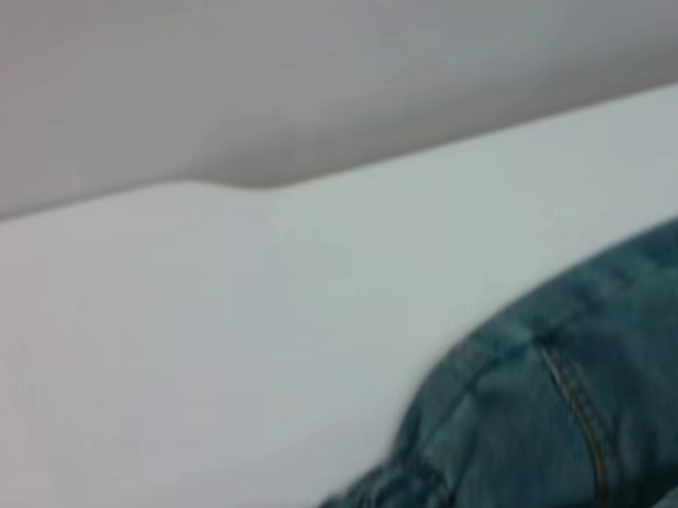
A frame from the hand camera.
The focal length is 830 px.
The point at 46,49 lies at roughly 13.8 in from the camera.
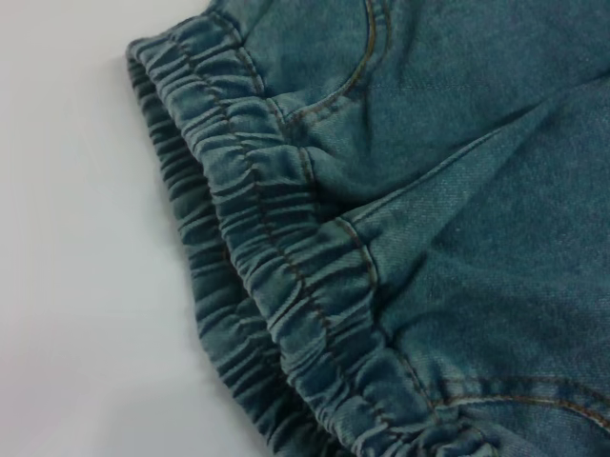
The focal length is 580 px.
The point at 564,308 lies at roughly 9.0 in from the camera.
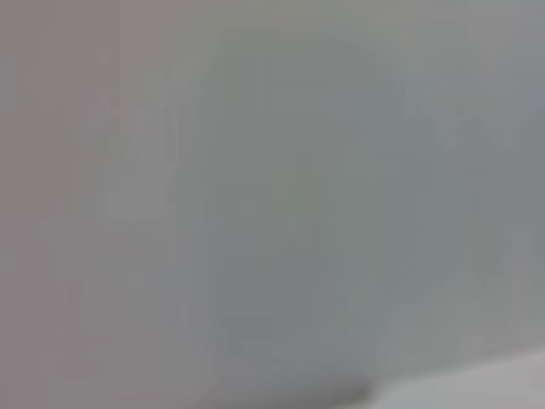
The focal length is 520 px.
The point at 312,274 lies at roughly 18.9 in from the camera.
